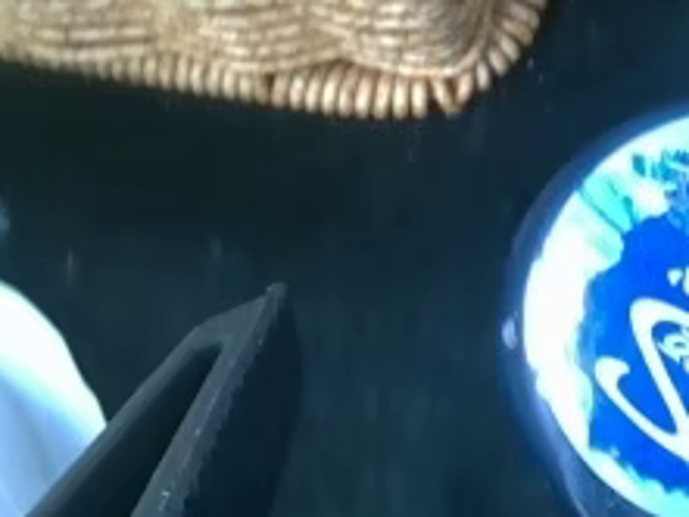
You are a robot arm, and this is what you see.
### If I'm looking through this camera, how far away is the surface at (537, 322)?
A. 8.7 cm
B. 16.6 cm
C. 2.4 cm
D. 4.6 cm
A.

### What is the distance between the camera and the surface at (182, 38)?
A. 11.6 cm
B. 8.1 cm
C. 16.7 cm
C.

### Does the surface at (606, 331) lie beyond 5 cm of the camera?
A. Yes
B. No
A.

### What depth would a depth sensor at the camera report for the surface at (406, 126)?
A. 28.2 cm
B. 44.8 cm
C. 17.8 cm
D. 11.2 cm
C.

